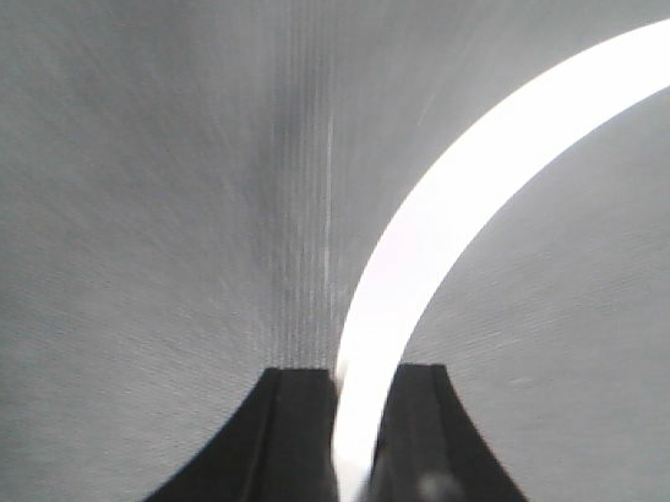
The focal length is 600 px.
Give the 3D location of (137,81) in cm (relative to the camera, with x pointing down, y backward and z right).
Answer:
(-5.8, -20.6, -6.7)

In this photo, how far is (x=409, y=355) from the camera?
0.222 metres

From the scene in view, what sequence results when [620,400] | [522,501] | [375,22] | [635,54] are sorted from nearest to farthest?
[522,501], [635,54], [375,22], [620,400]

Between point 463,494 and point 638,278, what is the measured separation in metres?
0.176

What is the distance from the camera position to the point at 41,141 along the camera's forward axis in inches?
8.10

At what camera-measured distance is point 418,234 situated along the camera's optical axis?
0.099 m

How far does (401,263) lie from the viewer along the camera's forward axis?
0.329ft

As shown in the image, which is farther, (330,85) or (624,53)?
(330,85)

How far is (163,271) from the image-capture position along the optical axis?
0.698 feet

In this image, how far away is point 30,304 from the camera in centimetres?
21.1

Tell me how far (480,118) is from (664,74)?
0.115 m

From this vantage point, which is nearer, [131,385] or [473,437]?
[473,437]

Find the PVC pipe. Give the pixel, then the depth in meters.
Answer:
(455, 201), 0.099 meters

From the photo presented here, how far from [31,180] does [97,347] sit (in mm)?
61

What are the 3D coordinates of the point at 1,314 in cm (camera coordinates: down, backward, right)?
(2.1, -21.1, -11.4)

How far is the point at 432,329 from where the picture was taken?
222 millimetres

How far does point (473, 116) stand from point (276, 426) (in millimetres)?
153

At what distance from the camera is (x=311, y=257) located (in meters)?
0.216
